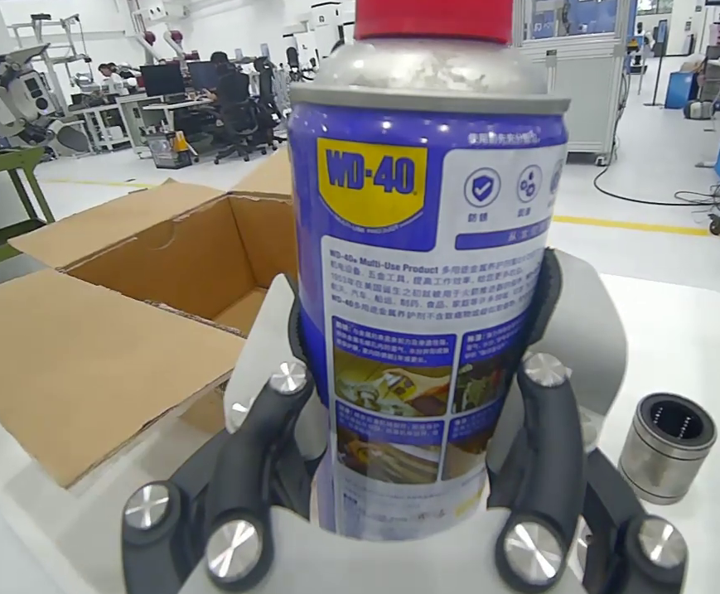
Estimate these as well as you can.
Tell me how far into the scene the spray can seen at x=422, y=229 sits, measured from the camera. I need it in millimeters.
roughly 72 mm

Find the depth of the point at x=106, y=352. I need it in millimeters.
roughly 262 mm

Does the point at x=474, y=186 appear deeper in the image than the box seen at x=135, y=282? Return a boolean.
false

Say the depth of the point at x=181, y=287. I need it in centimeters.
roughly 52.8 cm

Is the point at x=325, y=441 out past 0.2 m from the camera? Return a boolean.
false

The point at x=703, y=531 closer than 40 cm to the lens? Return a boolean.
true

